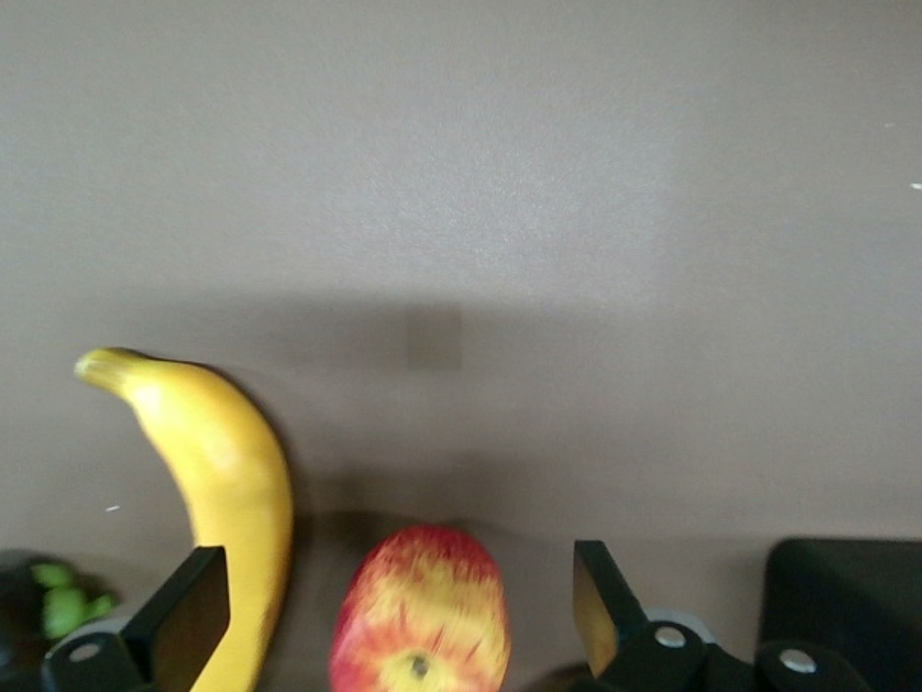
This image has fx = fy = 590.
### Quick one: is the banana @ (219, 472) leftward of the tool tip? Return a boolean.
true

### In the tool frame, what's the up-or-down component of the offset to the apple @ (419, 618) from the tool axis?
Viewed through the wrist-mounted camera, the apple @ (419, 618) is displaced vertically from the gripper's boresight by 1.6 in down.

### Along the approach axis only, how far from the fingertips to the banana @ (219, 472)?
The axial distance from the jaws to the banana @ (219, 472) is 2.4 in.

